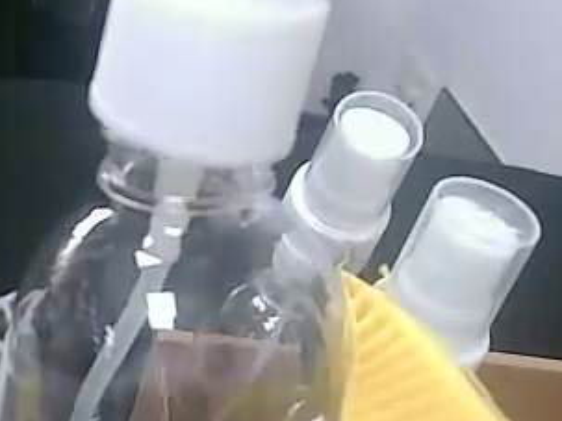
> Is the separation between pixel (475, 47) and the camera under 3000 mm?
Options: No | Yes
Yes
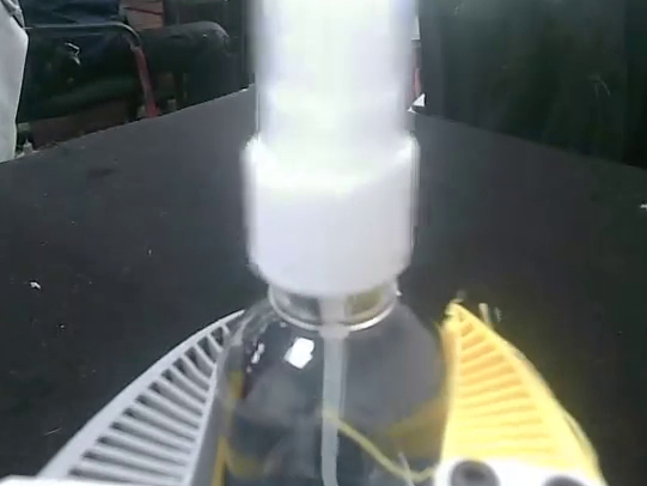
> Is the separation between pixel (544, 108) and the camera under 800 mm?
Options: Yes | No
Yes
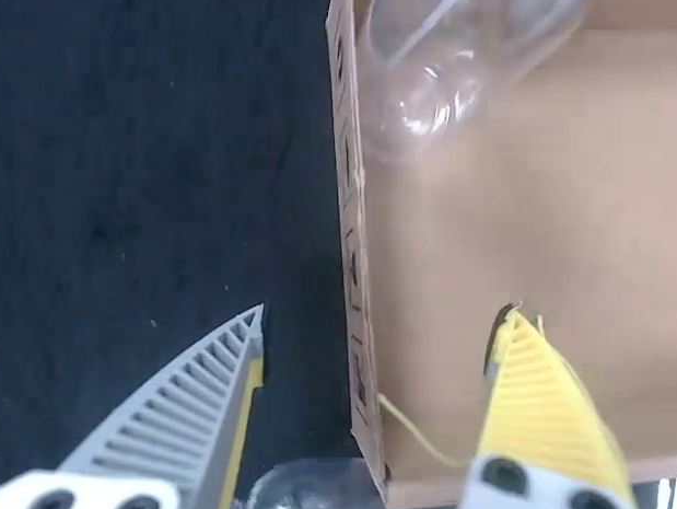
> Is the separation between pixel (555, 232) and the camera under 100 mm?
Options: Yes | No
No
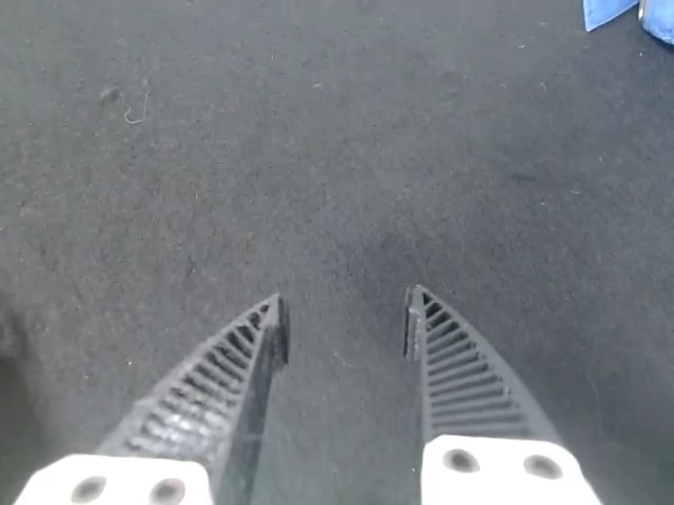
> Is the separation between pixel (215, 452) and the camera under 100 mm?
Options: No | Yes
Yes
